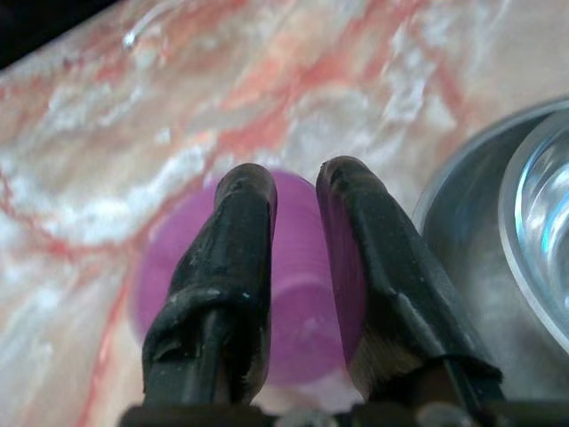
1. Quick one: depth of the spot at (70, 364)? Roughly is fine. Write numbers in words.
Twenty-one centimetres
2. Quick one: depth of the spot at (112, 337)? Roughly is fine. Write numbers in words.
Twenty-one centimetres
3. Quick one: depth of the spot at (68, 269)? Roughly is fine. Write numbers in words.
Twenty-six centimetres
